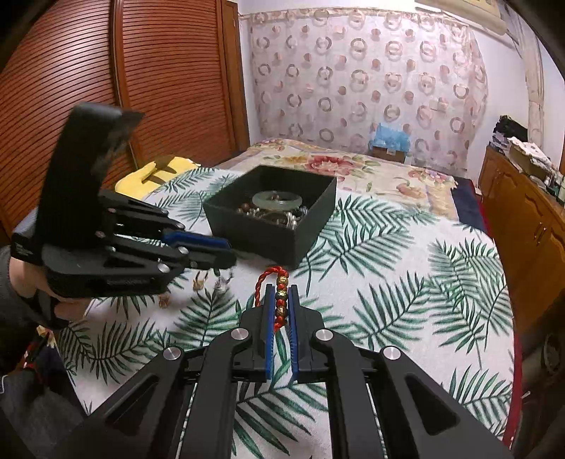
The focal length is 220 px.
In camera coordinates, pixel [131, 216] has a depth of 14.7 cm.
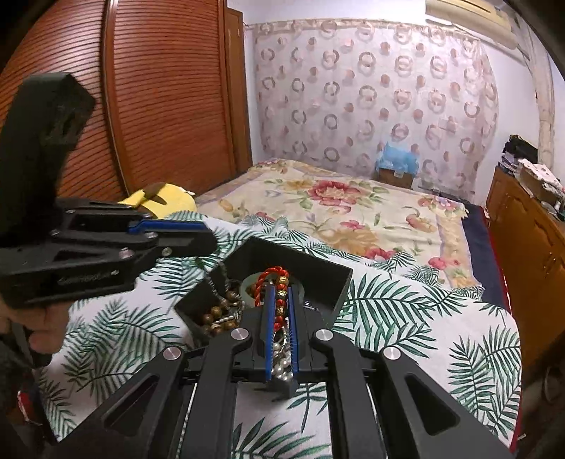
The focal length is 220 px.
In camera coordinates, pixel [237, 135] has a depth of 130.9 cm.
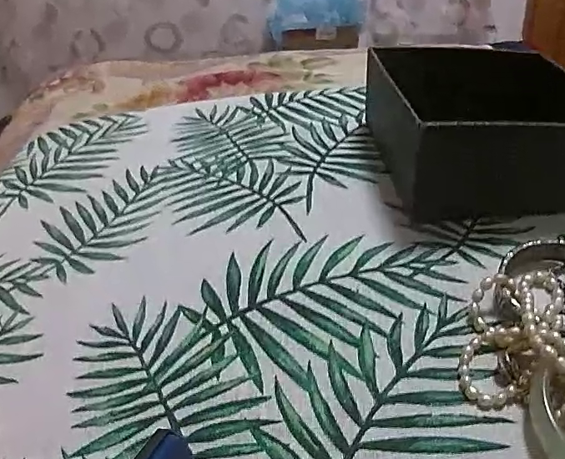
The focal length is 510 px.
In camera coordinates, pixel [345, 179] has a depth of 29.8 cm.
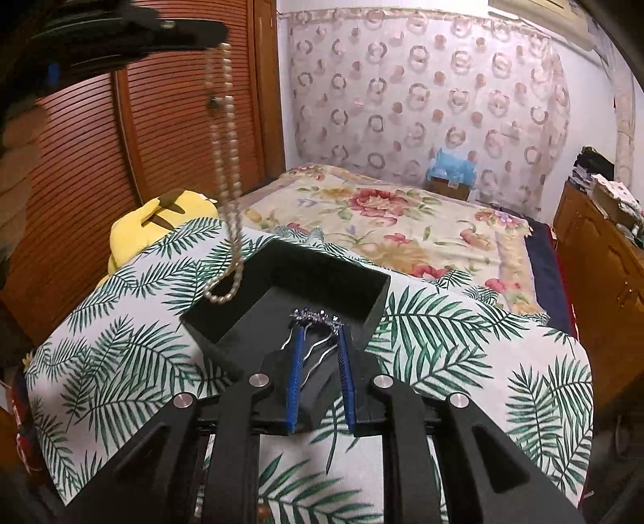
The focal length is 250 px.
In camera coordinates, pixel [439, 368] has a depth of 18.9 cm.
